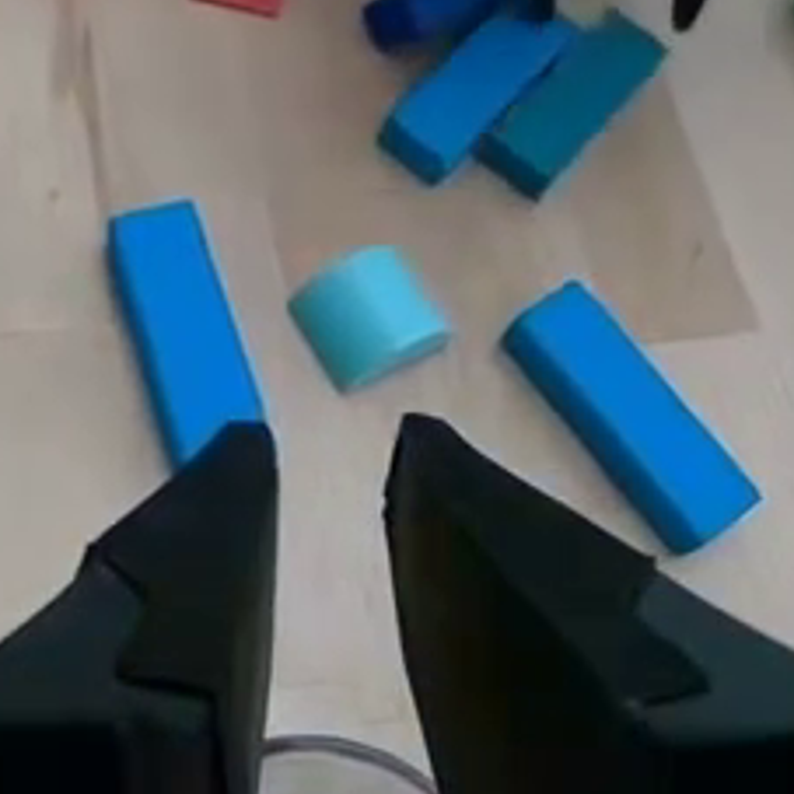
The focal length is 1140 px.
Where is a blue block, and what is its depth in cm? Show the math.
Position in the image: (666, 463)
Edges: (537, 305), (722, 529)
Span in pixels = √((722 - 537)² + (529 - 305)²) = 291 px
Real span ≈ 7.4 cm
Distance = focal length · real span / span in pixels = 1140 · 7.4 / 291 = 29.0 cm
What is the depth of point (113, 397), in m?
0.300
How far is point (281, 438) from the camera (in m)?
0.300
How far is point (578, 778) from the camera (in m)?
0.064
